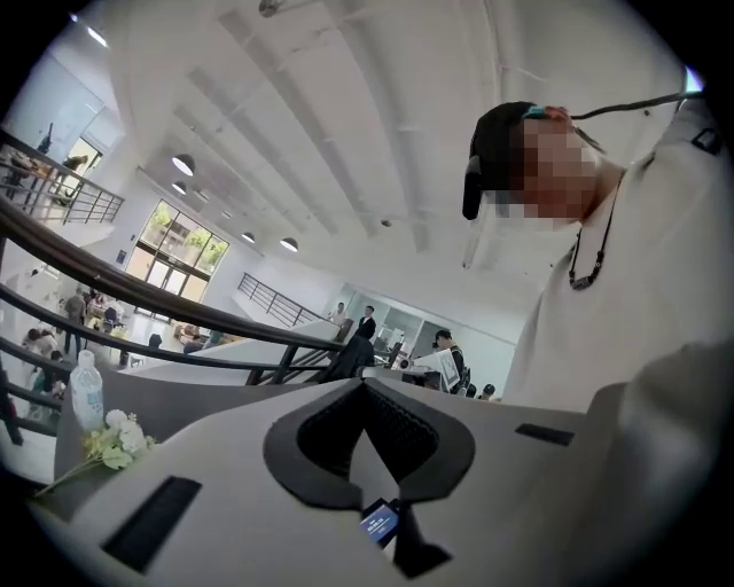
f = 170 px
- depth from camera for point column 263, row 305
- Around 575.2 cm.
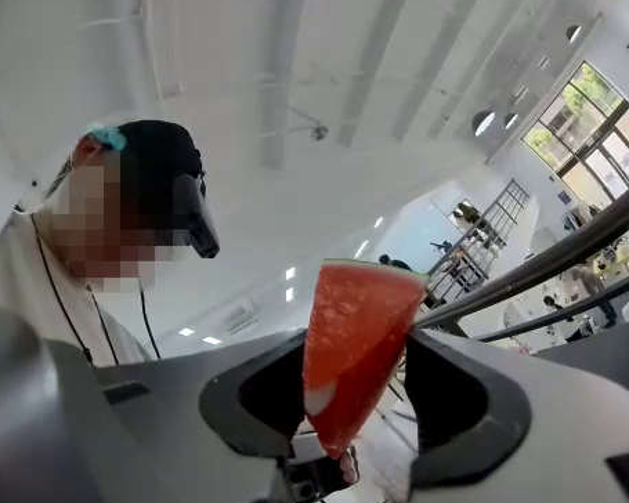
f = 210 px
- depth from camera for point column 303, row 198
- Around 305.9 cm.
